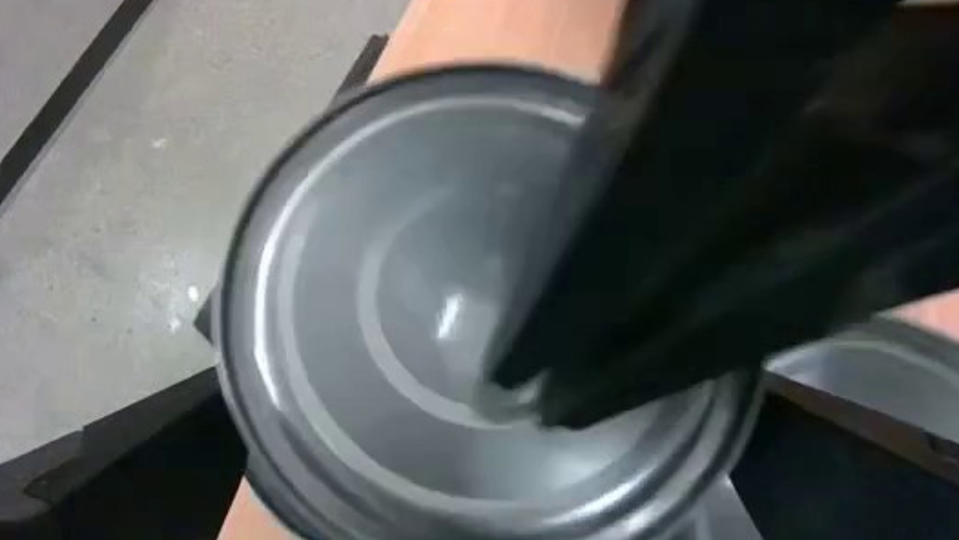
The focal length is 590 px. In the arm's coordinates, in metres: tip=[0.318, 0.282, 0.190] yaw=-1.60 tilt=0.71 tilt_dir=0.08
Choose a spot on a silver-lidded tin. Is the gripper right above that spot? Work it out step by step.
Silver-lidded tin: at (469, 407)
Going straight down, the gripper lands at: (484, 381)
Gap right in the image ≈ -0.002 m
Gap up in the image ≈ -0.009 m
Image right, in the arm's axes = (cos(yaw), sin(yaw)) = (cos(-1.60), sin(-1.60)) = (-0.029, -1.000)
Image up, in the arm's axes = (-sin(yaw), cos(yaw)) = (1.000, -0.029)
Move = gap right × image right + gap up × image up = -0.002 × (-0.029, -1.000) + (-0.009) × (1.000, -0.029) = (-0.009, 0.002) m
Goal = tip + move = (0.318, 0.282) + (-0.009, 0.002) = (0.309, 0.284) m
Length of the move = √((-0.009)² + 0.002²) = 0.009 m
Lined up (within 0.02 m)? 0.009 < 0.02, so yes
